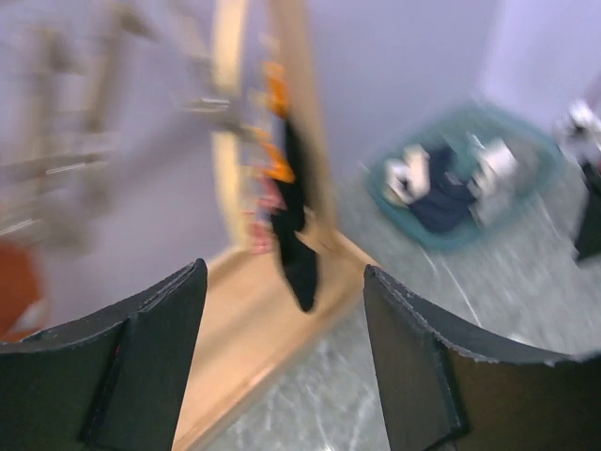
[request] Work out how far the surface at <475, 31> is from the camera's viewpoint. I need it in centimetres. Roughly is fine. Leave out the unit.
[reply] 79
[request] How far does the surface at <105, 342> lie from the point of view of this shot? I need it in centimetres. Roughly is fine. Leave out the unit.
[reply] 7
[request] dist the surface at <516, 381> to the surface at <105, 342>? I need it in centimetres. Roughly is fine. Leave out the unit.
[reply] 7
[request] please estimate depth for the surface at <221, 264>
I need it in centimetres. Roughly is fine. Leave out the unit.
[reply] 70
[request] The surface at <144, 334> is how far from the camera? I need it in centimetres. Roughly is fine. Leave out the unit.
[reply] 9
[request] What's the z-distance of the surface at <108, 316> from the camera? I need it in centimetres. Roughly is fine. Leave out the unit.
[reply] 9
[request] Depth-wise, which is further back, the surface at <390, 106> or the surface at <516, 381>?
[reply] surface at <390, 106>
